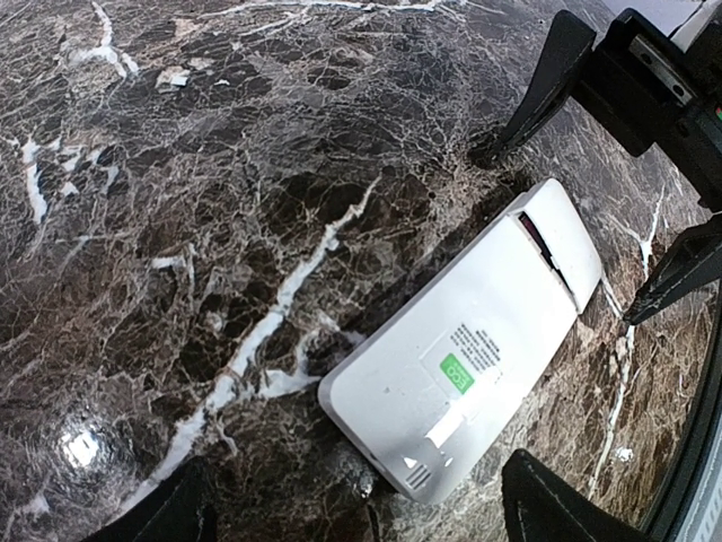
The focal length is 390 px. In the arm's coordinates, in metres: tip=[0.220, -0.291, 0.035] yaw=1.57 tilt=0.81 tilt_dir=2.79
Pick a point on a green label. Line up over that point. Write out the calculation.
Green label: at (452, 367)
Spot straight below the gripper: (334, 464)
Error right in the picture ≈ 0.034 m
Error up in the picture ≈ 0.030 m
Picture right, in the arm's axes = (cos(yaw), sin(yaw)) = (cos(1.57), sin(1.57)) = (0.001, 1.000)
Picture up, in the arm's axes = (-sin(yaw), cos(yaw)) = (-1.000, 0.001)
Move = error right × picture right + error up × picture up = 0.034 × (0.001, 1.000) + 0.030 × (-1.000, 0.001) = (-0.030, 0.034) m
Goal = tip + move = (0.220, -0.291) + (-0.030, 0.034) = (0.190, -0.257) m
Distance to move = √((-0.030)² + 0.034²) = 0.045 m
Lined up before the move (within 0.02 m)? 0.045 ≥ 0.02, so no
